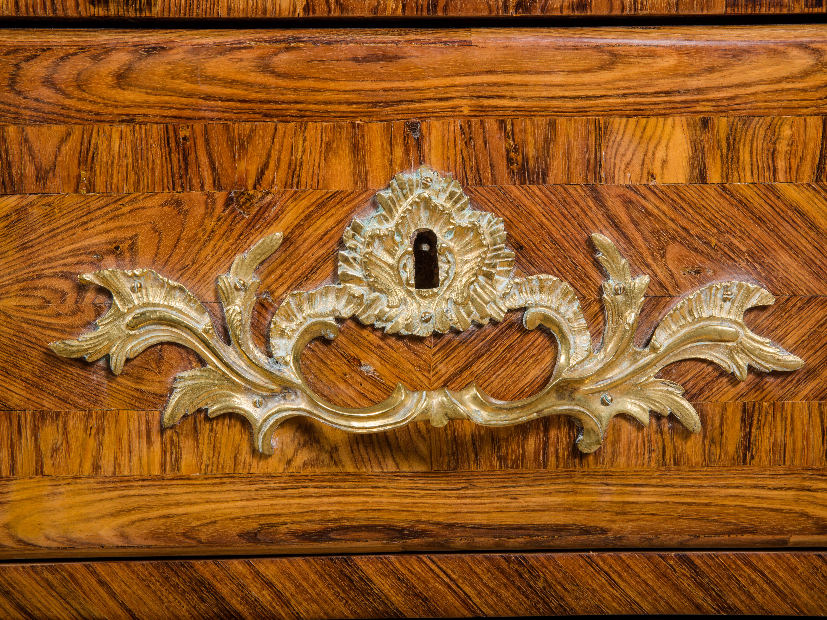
<question>Quick one: depth of the decorative bronze ornament? (in centimetres) A rough figure will do.</question>
<answer>26 cm</answer>
<question>What's the depth of the spot at x=645, y=71 in this frame? (in centimetres) A rough figure will do.</question>
<answer>26 cm</answer>
<question>What is the depth value of the spot at x=7, y=459? (in centimetres) A rough figure will do.</question>
<answer>27 cm</answer>
<question>What is the depth value of the spot at x=490, y=297? (in centimetres) A rough figure will do.</question>
<answer>26 cm</answer>
<question>Range to the spot at x=539, y=317? (in centimetres) A rough figure will do.</question>
<answer>26 cm</answer>
